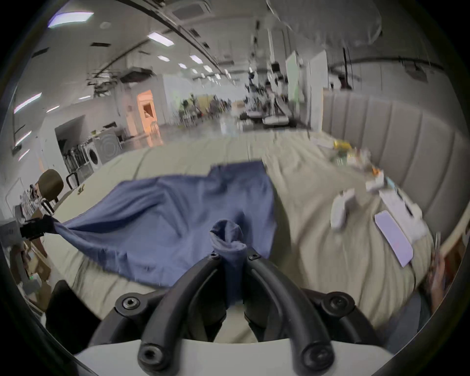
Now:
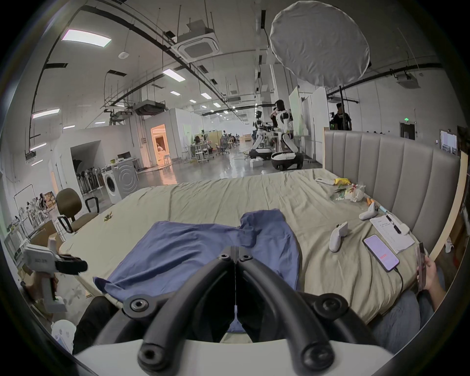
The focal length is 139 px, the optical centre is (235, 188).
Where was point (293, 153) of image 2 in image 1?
[286, 118]
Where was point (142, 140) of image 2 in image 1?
[128, 108]
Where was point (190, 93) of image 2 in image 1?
[179, 57]
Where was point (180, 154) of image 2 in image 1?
[168, 120]
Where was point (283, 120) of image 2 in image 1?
[278, 83]
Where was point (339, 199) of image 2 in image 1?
[340, 165]
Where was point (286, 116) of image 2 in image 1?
[281, 79]
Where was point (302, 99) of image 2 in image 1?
[300, 66]
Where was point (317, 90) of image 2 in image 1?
[317, 57]
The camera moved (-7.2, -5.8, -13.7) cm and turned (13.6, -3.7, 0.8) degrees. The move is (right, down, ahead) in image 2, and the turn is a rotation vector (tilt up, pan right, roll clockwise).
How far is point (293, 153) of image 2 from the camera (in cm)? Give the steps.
Match in image 1: (286, 118)
Lens distortion: too large to triangulate
Depth ≈ 281.6 cm
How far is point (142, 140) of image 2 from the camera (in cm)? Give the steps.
Match in image 1: (128, 108)
Lens distortion: too large to triangulate
Depth ≈ 647.7 cm
